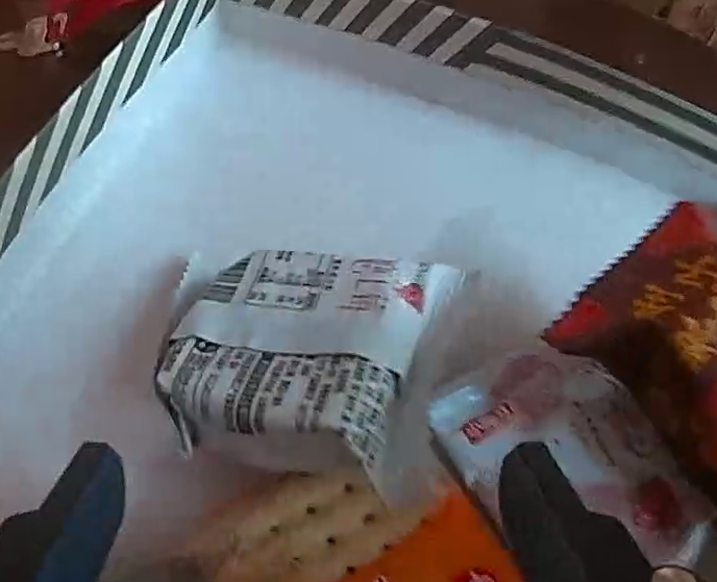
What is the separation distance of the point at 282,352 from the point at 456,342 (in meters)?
0.055

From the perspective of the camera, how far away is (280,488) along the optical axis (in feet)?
0.434

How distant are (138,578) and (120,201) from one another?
111mm

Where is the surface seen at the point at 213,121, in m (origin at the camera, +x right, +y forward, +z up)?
(-0.046, 0.198, 0.055)

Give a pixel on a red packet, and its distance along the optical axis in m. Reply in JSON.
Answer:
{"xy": [694, 357], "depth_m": 0.121}

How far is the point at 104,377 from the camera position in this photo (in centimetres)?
16.1

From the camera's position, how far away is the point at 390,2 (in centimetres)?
18.5

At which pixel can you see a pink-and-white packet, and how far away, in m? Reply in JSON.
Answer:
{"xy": [569, 441], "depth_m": 0.140}

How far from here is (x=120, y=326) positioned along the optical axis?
6.59 inches

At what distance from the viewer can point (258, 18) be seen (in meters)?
0.206

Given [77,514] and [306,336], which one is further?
[306,336]

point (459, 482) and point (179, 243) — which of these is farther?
point (179, 243)

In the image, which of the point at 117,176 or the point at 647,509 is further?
the point at 117,176

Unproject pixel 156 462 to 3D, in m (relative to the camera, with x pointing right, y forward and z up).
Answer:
(-0.050, 0.152, -0.043)

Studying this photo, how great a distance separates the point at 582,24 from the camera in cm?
23.6

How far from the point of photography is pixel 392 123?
7.87 inches

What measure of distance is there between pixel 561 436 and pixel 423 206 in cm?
8.0

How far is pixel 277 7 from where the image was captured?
0.202 meters

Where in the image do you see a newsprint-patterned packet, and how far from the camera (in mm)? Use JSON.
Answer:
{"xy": [288, 357], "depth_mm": 132}

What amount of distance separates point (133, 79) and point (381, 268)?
103mm
